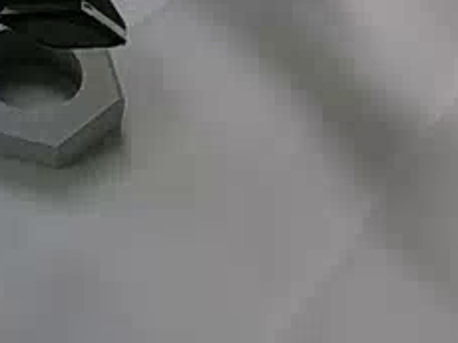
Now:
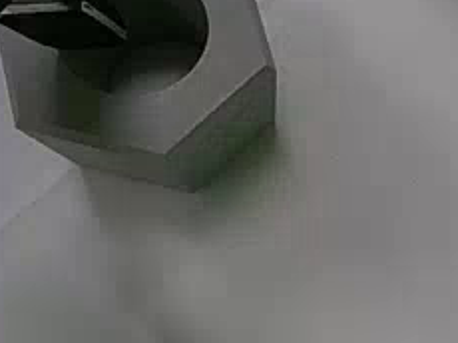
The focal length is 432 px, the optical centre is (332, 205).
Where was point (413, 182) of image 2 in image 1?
[210, 168]
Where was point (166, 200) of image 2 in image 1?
[39, 174]
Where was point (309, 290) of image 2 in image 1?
[142, 232]
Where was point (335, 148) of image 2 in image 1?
[160, 145]
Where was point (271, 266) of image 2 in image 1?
[116, 217]
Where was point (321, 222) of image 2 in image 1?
[150, 191]
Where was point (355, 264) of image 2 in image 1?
[172, 216]
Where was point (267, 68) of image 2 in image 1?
[120, 101]
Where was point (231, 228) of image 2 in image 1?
[88, 193]
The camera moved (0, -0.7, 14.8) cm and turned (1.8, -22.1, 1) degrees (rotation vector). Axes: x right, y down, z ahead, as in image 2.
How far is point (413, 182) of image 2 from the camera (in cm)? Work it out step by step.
In image 1: (210, 168)
Lens distortion: small
Without the rotation = (210, 168) rotated by (-1.8, 22.1, -1) degrees = (380, 183)
Disparity in x = 380 − 413 = -33 px
Pixels from centre = 380 − 332 = 48 px
Depth = (focal length × move right − pixels from centre × move ahead) / disparity = (432 × 0 − 48 × 14.8) / (-33) = (0 − 710.4) / (-33) = -710.4 / (-33) = 21.5 cm
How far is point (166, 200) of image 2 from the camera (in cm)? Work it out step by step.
In image 1: (39, 174)
Lens distortion: too large to triangulate
Estimated depth ≈ 19.6 cm
